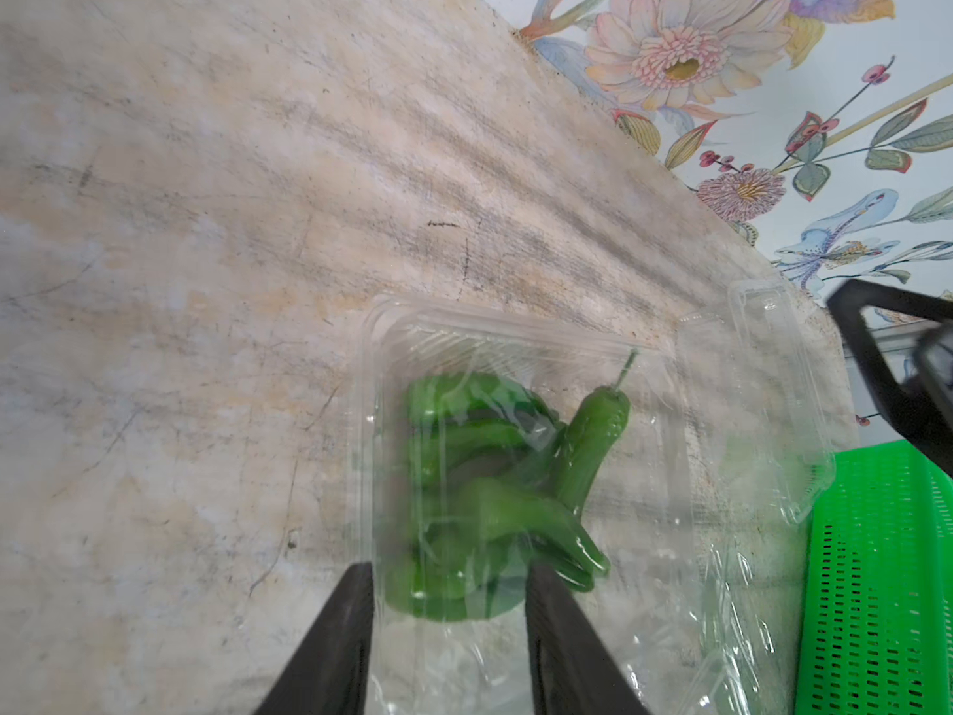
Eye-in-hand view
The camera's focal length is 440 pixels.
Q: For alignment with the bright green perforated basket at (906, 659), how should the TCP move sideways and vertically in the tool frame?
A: The move is 338 millimetres right and 259 millimetres down.
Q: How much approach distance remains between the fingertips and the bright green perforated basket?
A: Something like 130 millimetres.
